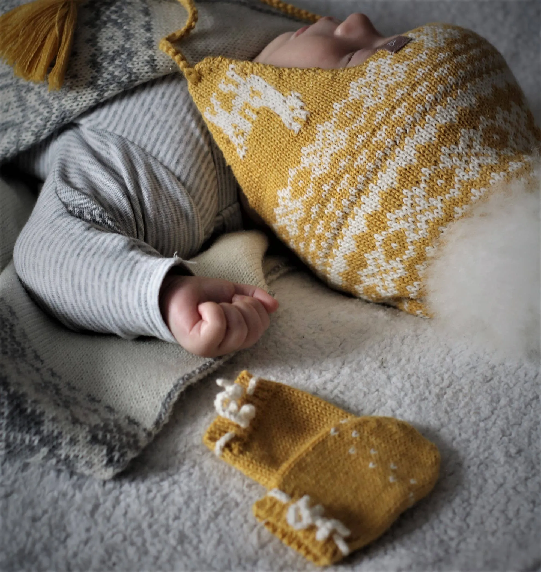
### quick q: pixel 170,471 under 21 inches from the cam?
Yes

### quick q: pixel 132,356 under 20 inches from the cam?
Yes

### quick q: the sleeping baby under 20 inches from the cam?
Yes

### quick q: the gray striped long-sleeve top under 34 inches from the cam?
Yes

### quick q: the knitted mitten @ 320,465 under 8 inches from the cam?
No

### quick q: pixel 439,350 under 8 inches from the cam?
No

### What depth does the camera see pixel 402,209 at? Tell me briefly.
Somewhere near 15.8 inches.

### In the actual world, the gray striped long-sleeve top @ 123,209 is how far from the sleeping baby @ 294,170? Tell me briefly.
About 3.5 inches.

